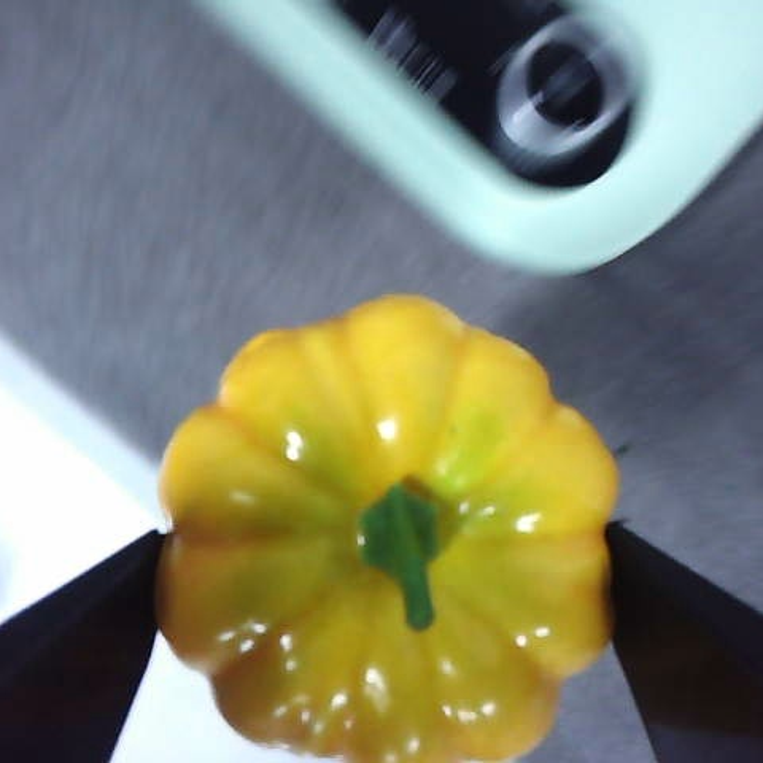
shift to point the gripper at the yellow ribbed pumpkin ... Right by 0.0 cm, then up by 1.8 cm.
